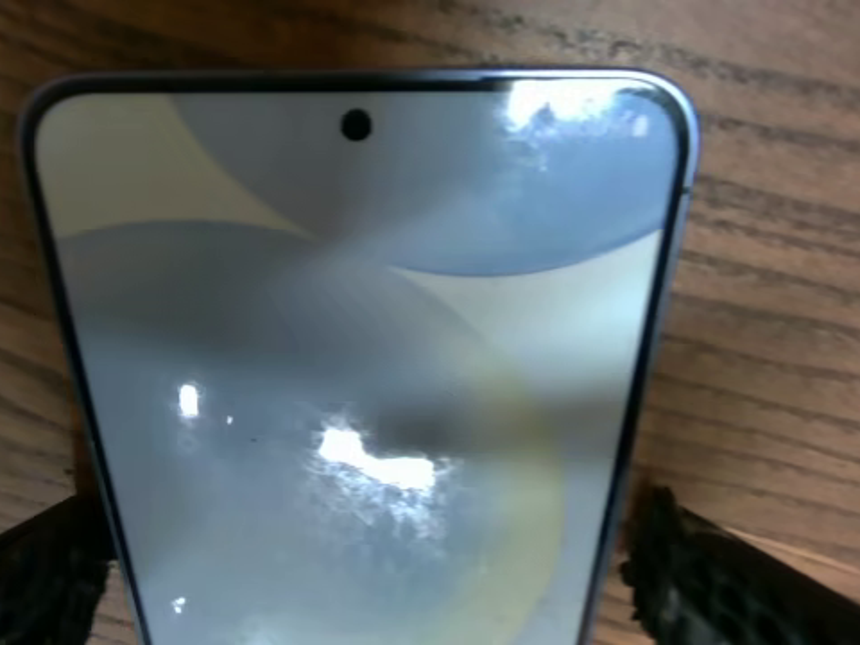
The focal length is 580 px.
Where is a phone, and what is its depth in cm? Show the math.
Position in the image: (361, 251)
Edge pixels: (70, 357), (649, 357)
Size in the image = 649 − 70 = 579 px
Physical size ≈ 7.6 cm
Depth = focal length × physical size ÷ size in the image = 580 × 7.6 ÷ 579 = 7.6 cm
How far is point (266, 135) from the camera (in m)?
0.064
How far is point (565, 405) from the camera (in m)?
0.079
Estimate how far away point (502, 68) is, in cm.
6.3
